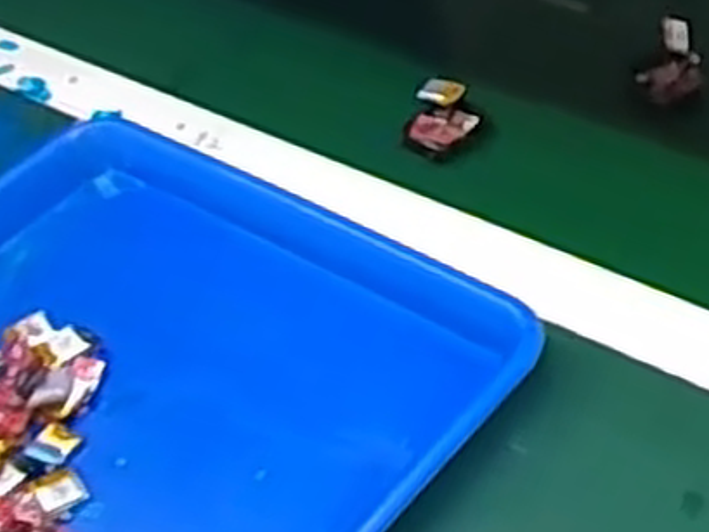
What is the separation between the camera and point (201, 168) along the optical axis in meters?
0.728

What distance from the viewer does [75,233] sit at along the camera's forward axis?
72.3 cm

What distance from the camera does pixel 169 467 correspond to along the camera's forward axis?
0.596 metres

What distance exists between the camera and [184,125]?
0.767m

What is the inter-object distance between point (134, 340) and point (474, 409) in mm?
202

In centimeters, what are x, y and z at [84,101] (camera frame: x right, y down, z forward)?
(-15.8, -10.0, 82.0)

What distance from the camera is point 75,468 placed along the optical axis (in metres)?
0.593

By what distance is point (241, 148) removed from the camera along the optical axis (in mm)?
751

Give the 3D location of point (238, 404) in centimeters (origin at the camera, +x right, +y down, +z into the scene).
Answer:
(-5.2, 6.7, 61.7)

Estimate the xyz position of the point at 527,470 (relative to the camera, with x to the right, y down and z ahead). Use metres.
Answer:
(0.072, 0.086, 0.513)

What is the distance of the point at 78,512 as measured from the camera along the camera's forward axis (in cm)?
57.7

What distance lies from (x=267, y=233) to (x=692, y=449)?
0.280 meters

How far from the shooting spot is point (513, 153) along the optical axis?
68.8 centimetres

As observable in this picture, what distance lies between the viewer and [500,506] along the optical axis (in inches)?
19.91
